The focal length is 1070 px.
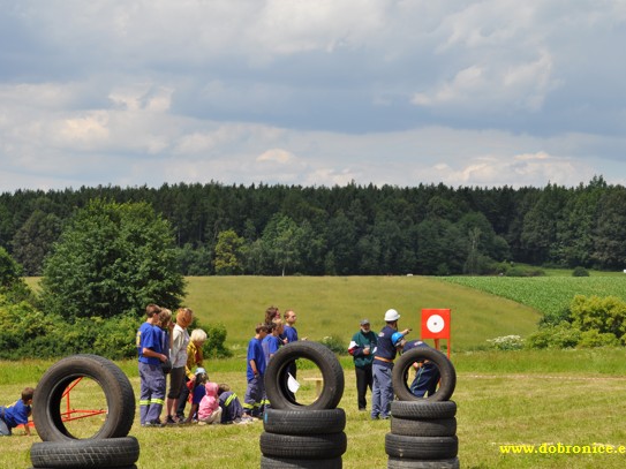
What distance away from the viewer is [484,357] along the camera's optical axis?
40.6m

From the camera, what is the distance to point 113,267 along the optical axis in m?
64.5

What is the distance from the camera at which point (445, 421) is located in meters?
12.7

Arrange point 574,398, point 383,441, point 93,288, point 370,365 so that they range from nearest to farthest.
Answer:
point 383,441, point 370,365, point 574,398, point 93,288

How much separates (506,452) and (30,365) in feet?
81.4

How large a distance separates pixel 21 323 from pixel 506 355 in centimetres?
2529

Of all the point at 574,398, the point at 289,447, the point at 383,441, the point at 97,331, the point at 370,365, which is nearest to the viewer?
the point at 289,447

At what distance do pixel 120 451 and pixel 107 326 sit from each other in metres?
46.7

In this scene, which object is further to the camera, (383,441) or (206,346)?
(206,346)

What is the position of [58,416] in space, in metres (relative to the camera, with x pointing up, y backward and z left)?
(-1.54, -8.98, 2.15)

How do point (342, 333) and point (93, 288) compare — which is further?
point (342, 333)

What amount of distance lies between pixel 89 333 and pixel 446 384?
1661 inches

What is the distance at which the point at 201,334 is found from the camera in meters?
18.1

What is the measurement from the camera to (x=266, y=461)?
11.5 metres

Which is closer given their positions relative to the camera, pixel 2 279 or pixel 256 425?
pixel 256 425

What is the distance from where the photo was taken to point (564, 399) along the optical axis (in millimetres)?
23449

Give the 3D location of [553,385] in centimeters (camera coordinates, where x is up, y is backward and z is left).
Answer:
(-397, -2813, -633)

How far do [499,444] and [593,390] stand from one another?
1154cm

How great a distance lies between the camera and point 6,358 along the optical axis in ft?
165

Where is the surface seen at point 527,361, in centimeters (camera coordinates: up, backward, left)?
(-458, -3859, -774)

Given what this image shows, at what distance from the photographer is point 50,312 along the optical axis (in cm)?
6525

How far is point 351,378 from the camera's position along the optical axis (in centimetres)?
3152

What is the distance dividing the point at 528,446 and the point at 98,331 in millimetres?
41110
